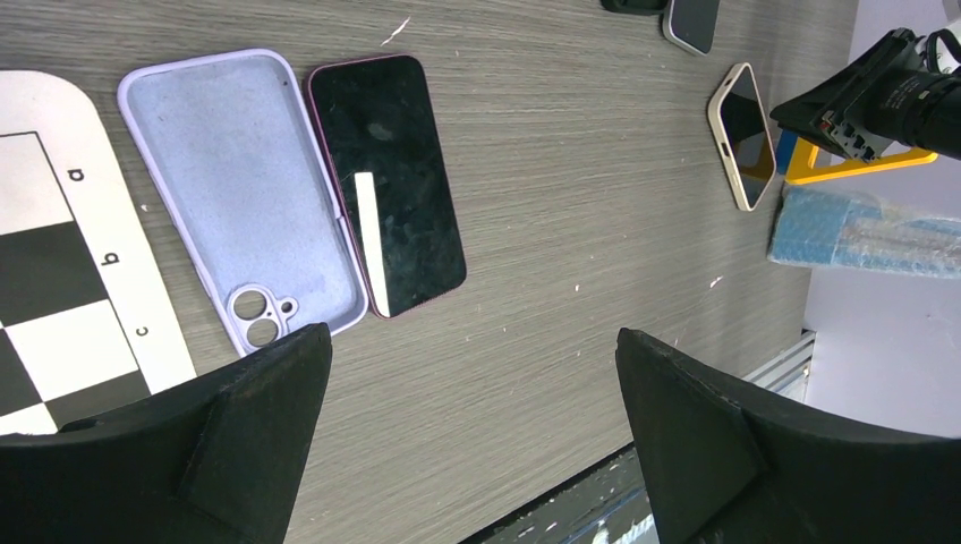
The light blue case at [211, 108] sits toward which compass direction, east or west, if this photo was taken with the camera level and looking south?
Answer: east
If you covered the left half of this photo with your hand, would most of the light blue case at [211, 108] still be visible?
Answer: no
